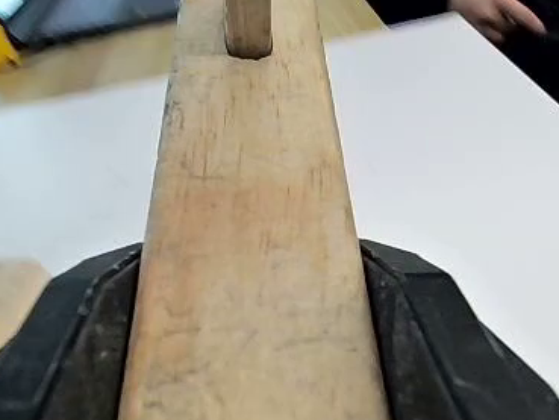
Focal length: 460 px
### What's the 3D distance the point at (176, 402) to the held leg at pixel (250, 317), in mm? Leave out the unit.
18

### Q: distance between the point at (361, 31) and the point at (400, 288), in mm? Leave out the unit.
495

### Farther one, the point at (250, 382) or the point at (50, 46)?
point at (50, 46)

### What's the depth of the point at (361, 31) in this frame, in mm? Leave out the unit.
518

